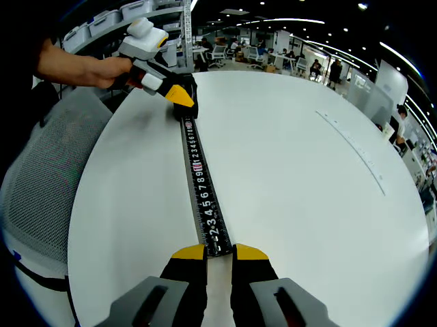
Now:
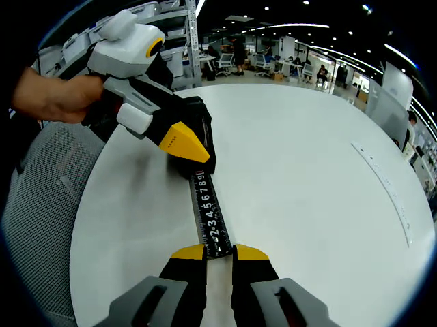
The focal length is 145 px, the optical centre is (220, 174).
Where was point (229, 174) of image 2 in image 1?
[208, 118]
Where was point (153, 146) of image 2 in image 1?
[155, 109]
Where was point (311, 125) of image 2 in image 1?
[279, 97]
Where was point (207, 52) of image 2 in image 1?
[200, 43]
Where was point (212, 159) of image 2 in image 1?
[195, 105]
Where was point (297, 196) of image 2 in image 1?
[255, 130]
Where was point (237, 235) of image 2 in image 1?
[210, 146]
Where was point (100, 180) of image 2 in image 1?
[112, 132]
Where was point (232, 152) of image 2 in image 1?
[211, 109]
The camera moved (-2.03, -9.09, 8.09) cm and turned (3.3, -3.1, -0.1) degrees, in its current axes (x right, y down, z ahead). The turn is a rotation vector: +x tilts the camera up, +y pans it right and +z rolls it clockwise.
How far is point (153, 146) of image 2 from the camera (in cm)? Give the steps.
Same point in image 1: (155, 109)
Lens distortion: too large to triangulate
Estimated depth: about 24.1 cm
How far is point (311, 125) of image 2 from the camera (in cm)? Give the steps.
Same point in image 1: (279, 97)
Lens distortion: too large to triangulate
Estimated depth: about 27.7 cm
